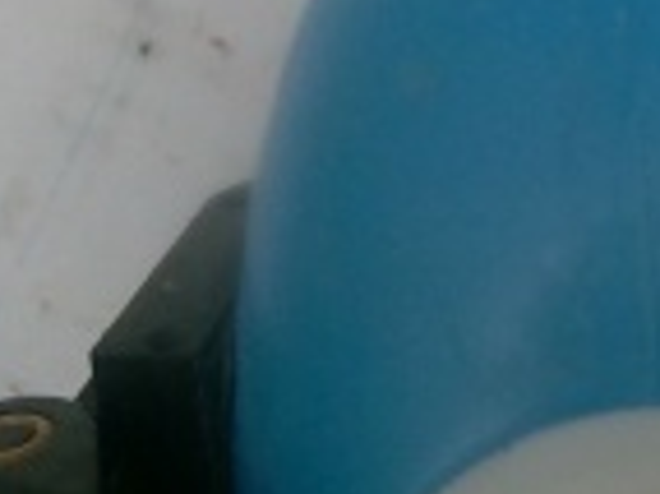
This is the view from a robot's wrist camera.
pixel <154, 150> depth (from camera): 233 millimeters
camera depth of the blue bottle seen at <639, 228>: 68 millimeters
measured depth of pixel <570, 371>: 66 millimeters
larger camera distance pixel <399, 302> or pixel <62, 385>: pixel <62, 385>
